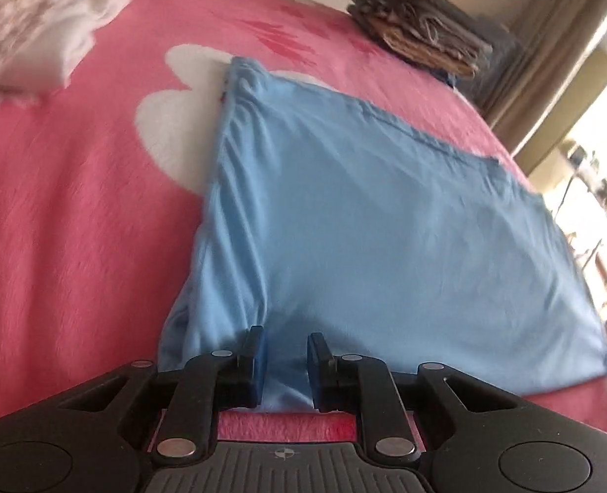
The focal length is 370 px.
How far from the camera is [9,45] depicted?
0.132 metres

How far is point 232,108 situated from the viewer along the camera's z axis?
0.236 m

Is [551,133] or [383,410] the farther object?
[551,133]

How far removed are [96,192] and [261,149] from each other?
0.346 feet

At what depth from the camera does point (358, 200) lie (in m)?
0.246

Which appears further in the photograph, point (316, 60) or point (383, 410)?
point (316, 60)

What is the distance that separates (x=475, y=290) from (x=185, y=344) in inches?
8.26

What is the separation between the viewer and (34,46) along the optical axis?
5.80 inches

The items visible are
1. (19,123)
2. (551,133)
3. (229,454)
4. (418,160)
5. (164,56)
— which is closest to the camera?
(229,454)

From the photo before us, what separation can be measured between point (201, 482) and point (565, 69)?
70.38 inches

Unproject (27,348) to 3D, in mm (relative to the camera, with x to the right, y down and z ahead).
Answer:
(-97, 36, 100)

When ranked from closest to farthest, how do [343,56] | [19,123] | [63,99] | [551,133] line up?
1. [19,123]
2. [63,99]
3. [343,56]
4. [551,133]

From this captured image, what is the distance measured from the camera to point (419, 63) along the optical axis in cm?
63.0

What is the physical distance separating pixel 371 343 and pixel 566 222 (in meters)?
2.528

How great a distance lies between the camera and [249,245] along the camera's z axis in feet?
0.567

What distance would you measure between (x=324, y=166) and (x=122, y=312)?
6.62 inches

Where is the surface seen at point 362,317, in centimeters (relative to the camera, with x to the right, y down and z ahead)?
(3.0, 3.6, 18.5)

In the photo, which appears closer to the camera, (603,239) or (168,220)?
(168,220)

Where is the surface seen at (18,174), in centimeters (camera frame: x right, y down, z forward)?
(-13.6, -3.6, 13.7)

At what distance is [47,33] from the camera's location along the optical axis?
0.495ft

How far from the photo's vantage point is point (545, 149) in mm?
1563

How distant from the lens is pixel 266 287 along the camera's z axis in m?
0.166

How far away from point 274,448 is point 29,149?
184 mm
